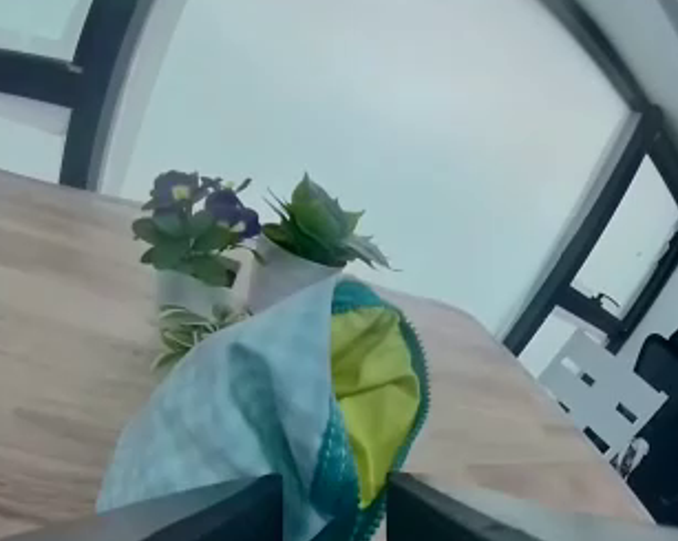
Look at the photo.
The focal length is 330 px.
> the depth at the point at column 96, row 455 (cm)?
I'd say 15.5 cm.
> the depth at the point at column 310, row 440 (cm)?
I'd say 9.8 cm.
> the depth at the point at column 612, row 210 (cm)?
I'd say 116.8 cm.
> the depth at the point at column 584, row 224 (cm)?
I'd say 119.9 cm.
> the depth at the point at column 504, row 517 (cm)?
I'd say 6.3 cm.
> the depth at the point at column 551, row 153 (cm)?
I'd say 110.1 cm.
